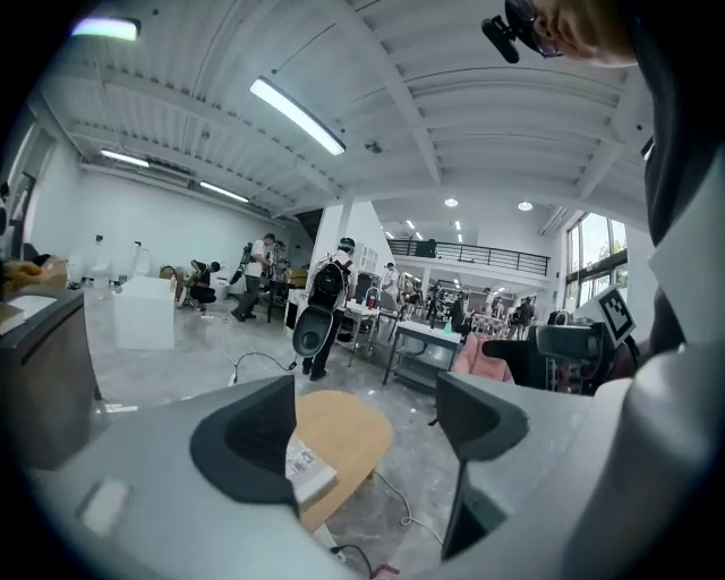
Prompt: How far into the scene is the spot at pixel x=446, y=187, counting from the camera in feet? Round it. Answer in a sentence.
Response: The spot at pixel x=446, y=187 has a depth from the camera of 6 ft.

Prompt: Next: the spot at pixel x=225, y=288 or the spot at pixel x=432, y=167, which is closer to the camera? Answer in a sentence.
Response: Between the spot at pixel x=225, y=288 and the spot at pixel x=432, y=167, the one closer to the camera is the spot at pixel x=432, y=167.

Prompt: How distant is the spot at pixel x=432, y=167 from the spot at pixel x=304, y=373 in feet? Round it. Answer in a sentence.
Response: The direct distance between the spot at pixel x=304, y=373 and the spot at pixel x=432, y=167 works out to 9 ft.

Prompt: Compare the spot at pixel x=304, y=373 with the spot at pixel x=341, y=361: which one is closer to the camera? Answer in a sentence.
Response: Looking at the spot at pixel x=304, y=373 and the spot at pixel x=341, y=361, what sits nearer the lens is the spot at pixel x=304, y=373.

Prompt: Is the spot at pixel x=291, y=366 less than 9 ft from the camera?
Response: Yes.

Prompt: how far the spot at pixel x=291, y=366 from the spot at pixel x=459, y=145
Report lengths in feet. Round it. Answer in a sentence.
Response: The spot at pixel x=291, y=366 and the spot at pixel x=459, y=145 are 10 ft apart.

